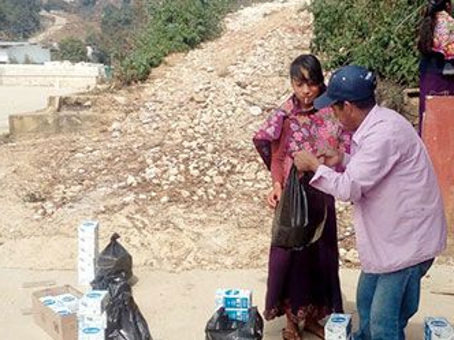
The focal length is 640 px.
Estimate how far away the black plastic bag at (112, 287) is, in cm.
449.6
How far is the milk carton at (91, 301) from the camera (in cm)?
304.1
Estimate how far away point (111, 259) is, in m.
4.79
